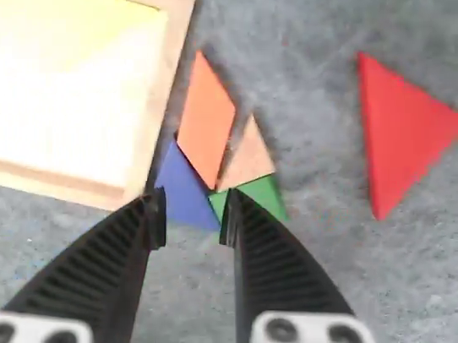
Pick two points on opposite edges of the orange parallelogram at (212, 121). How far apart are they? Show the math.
True size ≈ 2.6 cm
Endpoints: (182, 114), (233, 126)
Size in the image = √((233 - 182)² + (126 - 114)²) = 52 px
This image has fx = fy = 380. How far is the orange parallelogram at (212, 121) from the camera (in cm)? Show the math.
Depth = focal length · true size / size in the image = 380 · 2.6 / 52 = 19.0 cm
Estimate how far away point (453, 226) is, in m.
0.224
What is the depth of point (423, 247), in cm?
23.0
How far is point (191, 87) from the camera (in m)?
0.187
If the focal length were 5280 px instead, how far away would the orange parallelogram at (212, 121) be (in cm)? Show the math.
Depth = focal length · true size / size in the image = 5280 · 2.6 / 52 = 264.0 cm
